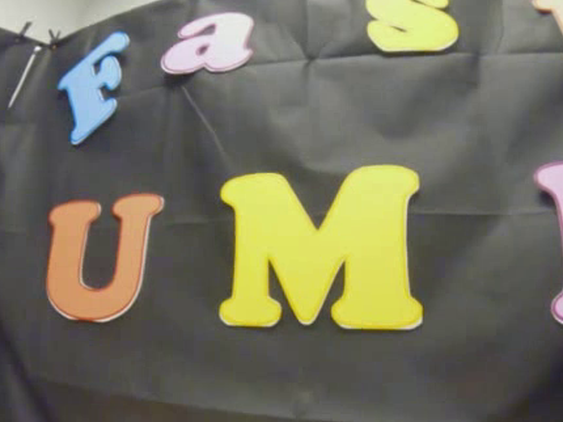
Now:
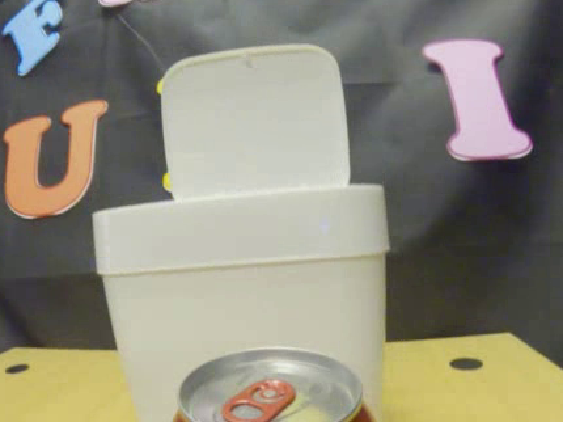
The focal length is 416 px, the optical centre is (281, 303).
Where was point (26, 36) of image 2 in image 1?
[82, 96]
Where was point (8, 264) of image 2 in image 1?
[45, 362]
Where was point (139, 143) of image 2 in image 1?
[195, 257]
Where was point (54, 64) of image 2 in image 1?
[109, 138]
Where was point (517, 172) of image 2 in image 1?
out of view
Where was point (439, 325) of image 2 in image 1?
out of view
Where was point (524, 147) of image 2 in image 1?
out of view
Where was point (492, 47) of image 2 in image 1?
out of view
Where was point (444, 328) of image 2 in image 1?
out of view
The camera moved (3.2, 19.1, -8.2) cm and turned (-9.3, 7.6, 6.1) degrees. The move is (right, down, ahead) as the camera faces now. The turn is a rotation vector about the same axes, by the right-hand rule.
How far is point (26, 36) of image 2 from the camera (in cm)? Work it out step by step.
In image 1: (82, 96)
Lens distortion: too large to triangulate
Depth by eye ~ 77.3 cm
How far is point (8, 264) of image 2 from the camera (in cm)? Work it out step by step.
In image 1: (45, 362)
Lens distortion: too large to triangulate
Depth by eye ~ 86.0 cm
